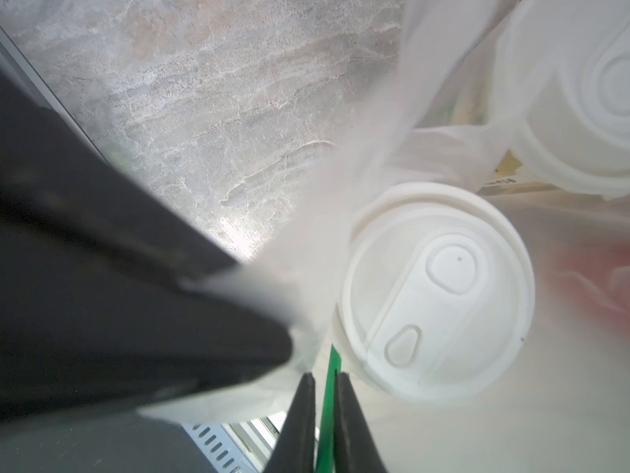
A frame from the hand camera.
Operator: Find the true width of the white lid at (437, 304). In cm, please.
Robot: ~7.6 centimeters
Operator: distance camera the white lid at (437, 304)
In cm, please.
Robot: ~10.8 centimeters
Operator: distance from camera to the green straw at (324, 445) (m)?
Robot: ~0.077 meters
